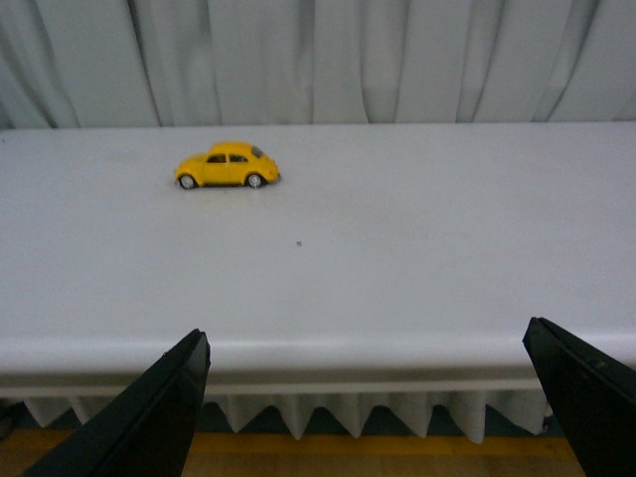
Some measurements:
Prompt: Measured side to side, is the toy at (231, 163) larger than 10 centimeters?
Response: no

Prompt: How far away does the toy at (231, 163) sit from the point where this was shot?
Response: 0.480 meters

